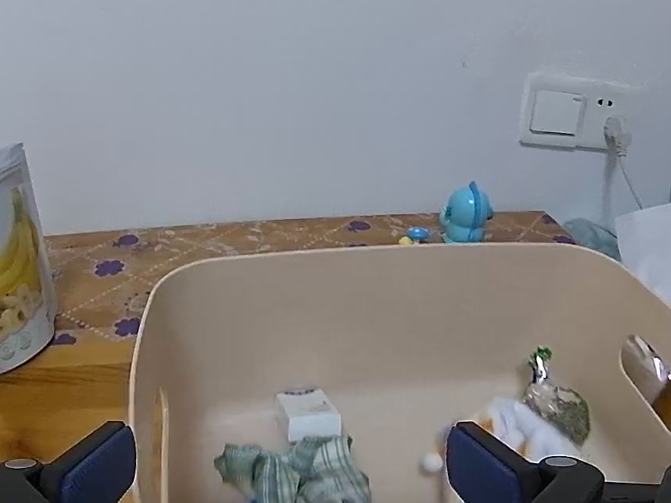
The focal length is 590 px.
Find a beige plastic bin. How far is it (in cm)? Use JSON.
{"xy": [373, 268], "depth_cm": 34.7}
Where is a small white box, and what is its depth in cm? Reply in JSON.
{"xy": [308, 414], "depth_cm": 32.7}
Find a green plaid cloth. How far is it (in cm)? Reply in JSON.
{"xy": [302, 487], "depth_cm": 27.8}
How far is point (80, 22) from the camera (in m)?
0.489
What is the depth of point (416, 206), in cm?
66.3
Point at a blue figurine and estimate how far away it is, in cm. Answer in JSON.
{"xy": [467, 213], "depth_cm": 56.4}
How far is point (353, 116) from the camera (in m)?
0.593
